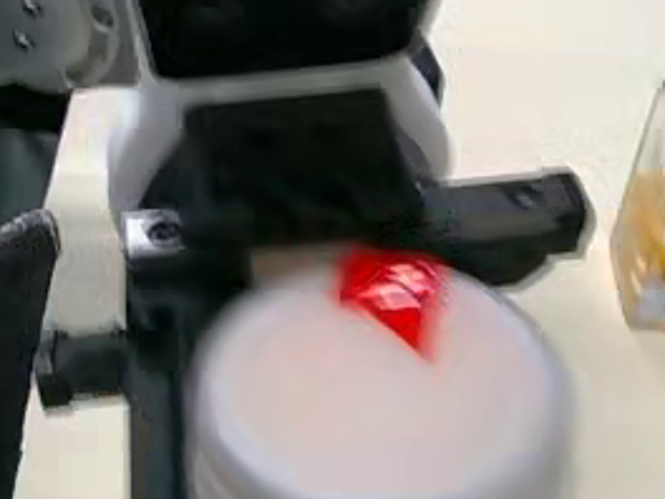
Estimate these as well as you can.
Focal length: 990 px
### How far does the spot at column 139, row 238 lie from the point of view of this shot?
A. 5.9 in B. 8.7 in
A.

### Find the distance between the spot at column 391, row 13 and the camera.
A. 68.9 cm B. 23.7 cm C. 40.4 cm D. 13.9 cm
D.

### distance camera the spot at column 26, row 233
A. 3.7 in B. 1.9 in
A.

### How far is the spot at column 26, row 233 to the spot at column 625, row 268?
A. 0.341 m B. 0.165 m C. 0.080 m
A.

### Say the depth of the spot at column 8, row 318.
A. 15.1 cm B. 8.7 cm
B.

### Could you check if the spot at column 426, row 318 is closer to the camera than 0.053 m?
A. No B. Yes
A.

